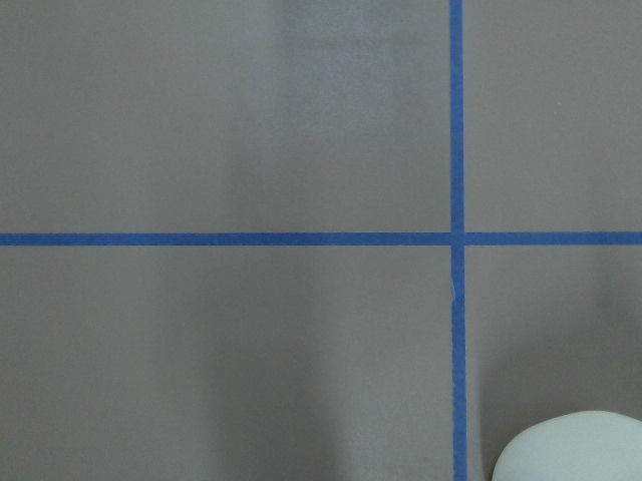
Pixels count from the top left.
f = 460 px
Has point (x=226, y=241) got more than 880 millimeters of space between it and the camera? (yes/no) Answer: No
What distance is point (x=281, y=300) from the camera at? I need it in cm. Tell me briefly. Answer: Point (x=281, y=300) has a depth from the camera of 35.5 centimeters.
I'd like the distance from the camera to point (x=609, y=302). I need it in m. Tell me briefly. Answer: Looking through the camera, point (x=609, y=302) is about 0.344 meters away.
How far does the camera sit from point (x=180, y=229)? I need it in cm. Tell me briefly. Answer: The distance between the lens and point (x=180, y=229) is 36.3 centimeters.
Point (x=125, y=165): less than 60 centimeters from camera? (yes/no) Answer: Yes
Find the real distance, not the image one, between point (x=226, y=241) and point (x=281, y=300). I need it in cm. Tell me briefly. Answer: The distance from point (x=226, y=241) to point (x=281, y=300) is 6.3 centimeters.
